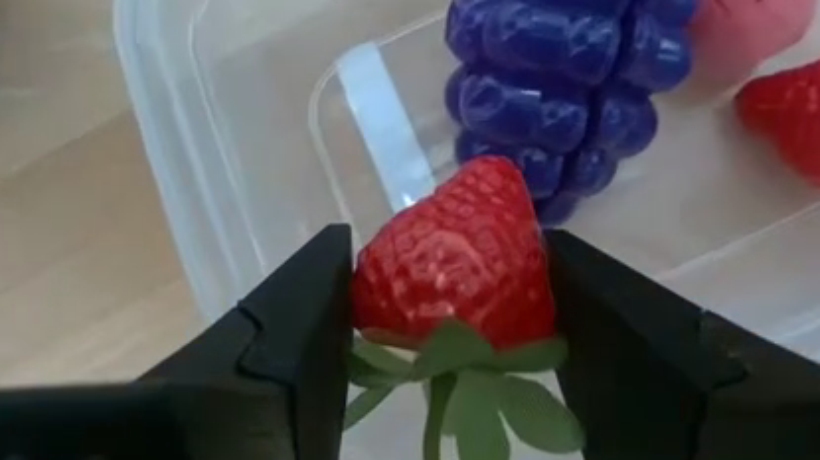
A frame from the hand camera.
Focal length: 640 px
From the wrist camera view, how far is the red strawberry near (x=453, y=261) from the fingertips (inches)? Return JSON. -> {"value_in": 0.9}
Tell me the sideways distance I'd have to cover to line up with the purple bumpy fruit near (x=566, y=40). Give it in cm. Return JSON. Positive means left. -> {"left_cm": -1.9}
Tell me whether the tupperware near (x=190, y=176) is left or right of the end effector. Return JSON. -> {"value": "left"}
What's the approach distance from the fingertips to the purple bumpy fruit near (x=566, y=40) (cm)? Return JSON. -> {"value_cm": 1.8}
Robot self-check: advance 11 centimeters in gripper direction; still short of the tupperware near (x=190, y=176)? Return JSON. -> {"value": false}
